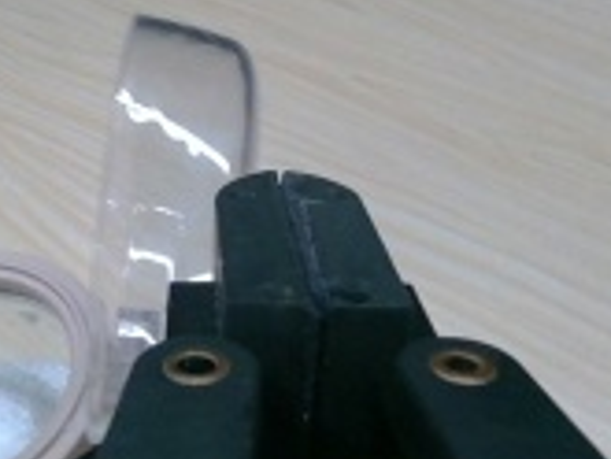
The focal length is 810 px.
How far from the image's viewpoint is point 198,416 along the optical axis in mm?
65

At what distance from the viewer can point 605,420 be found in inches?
11.43

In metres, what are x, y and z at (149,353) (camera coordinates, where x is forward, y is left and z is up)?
(0.073, 0.014, -0.011)

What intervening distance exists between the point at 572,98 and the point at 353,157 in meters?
0.12

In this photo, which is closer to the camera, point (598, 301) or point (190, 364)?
point (190, 364)

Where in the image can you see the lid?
[175, 164]

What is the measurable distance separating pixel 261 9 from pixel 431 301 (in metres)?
0.23

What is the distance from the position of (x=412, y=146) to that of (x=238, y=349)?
320 mm

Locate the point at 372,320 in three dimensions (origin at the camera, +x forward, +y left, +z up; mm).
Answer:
(79, -6, -9)

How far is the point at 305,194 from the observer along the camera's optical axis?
110mm

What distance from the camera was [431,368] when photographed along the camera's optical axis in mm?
74

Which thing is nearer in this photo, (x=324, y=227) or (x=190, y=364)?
(x=190, y=364)

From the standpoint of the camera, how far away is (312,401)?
0.08 m

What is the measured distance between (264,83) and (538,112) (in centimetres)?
13.6

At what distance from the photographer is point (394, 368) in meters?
0.07

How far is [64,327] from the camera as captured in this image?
20.3cm

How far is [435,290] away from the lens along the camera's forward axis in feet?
1.07

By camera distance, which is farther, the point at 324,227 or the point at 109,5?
the point at 109,5
